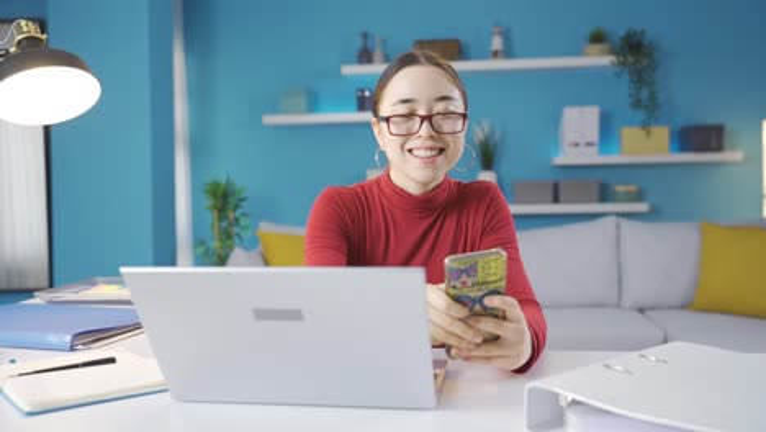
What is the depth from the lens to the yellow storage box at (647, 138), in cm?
417.2
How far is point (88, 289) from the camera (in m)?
1.801
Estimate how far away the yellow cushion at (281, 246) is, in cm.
329.9
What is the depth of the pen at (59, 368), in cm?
117.9
